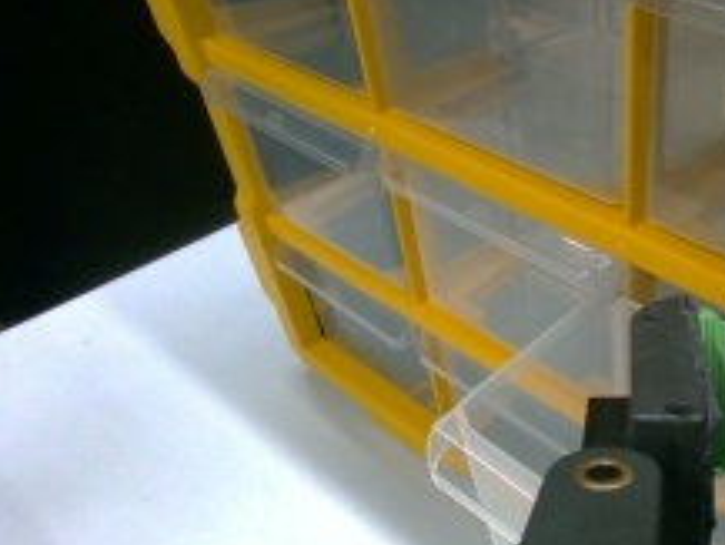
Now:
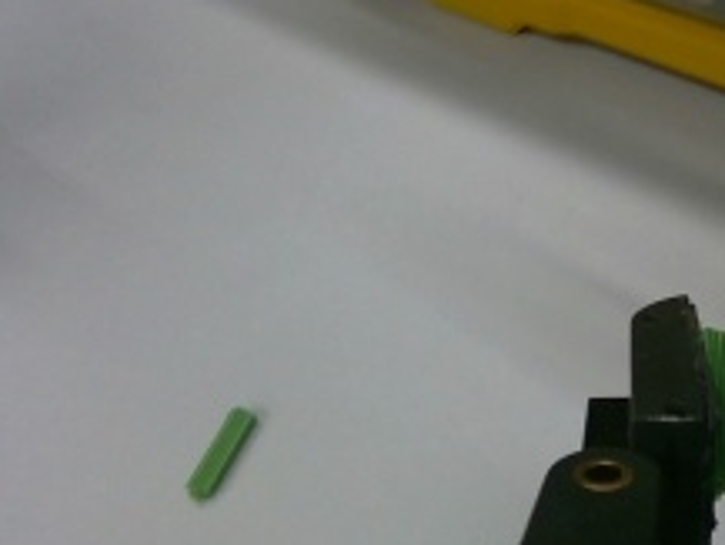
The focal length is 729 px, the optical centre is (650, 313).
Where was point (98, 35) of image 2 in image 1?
[115, 415]
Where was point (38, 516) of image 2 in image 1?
out of view
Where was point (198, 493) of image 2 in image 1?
out of view
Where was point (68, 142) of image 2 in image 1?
[82, 525]
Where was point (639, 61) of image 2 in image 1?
hidden
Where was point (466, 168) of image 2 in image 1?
out of view
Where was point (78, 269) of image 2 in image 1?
out of view
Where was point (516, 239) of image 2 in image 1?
out of view
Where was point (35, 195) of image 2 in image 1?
out of view
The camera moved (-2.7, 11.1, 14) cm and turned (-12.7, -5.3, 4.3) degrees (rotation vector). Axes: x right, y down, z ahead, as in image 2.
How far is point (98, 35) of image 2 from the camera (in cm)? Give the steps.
Match in image 1: (115, 415)
Lens distortion: small
With the camera's turn undone = (115, 415) rotated by (12.7, 5.3, -4.3) degrees = (220, 286)
Disparity in y = 286 - 35 = 251 px
Pixels from centre = 286 - 313 = -27 px
Depth = (focal length * move down - pixels from centre * move ahead) / disparity = (729 * 11.1 - (-27) * 14) / 251 = (8091.9 - (-378)) / 251 = 8469.9 / 251 = 33.7 cm
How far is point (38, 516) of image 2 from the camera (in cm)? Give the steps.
Match in image 1: out of view, so can't triangulate
Depth ~ 18.8 cm
